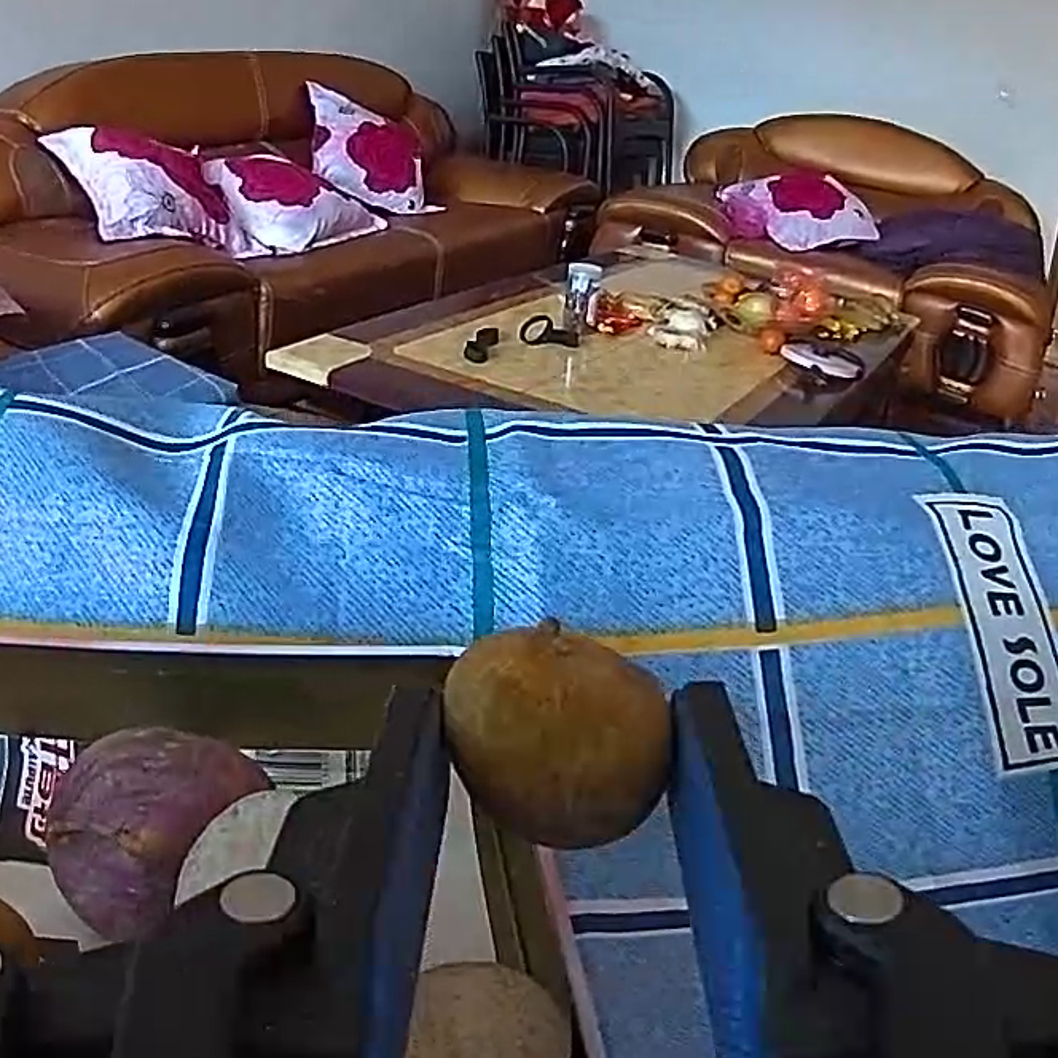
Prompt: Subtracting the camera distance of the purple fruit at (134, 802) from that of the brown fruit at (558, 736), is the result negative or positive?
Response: negative

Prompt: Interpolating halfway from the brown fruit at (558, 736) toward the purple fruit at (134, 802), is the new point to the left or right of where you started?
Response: left

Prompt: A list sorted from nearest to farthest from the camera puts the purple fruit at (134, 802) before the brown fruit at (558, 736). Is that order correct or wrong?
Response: wrong

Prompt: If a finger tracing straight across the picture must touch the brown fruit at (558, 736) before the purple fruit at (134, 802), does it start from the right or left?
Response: right

